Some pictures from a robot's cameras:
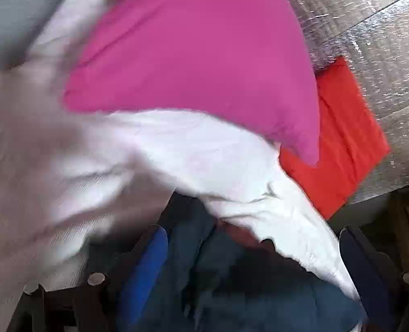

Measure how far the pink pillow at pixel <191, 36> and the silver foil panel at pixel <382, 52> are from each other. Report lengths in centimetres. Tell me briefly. Approximately 67.2 centimetres.
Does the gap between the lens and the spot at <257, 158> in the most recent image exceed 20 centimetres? yes
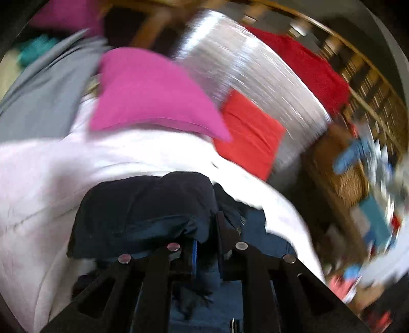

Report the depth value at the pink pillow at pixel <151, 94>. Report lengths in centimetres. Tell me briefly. 26.8 centimetres or so.
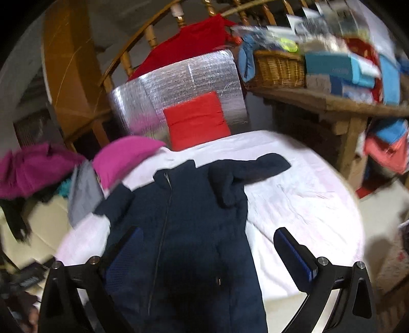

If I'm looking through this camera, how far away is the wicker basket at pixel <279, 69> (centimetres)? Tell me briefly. 55.5 centimetres, roughly.
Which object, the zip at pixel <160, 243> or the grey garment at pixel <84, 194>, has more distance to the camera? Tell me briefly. the grey garment
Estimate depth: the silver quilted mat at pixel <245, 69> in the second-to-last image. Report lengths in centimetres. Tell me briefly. Around 64.1 centimetres.
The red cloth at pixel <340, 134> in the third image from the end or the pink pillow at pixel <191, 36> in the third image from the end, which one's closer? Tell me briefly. Closer: the pink pillow
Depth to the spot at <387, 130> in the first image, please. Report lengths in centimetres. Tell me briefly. 66.4 centimetres.
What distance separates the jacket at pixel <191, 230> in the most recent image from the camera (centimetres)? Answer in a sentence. The depth is 41.1 centimetres.
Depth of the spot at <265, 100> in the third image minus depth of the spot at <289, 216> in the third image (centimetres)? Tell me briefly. About 64.0 centimetres further away.
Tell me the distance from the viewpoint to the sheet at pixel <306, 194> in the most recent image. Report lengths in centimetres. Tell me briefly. 41.7 centimetres, roughly.
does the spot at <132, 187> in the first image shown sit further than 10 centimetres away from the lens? yes
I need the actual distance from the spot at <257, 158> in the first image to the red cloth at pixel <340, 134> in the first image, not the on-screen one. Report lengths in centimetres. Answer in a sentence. It comes to 39.9 centimetres.
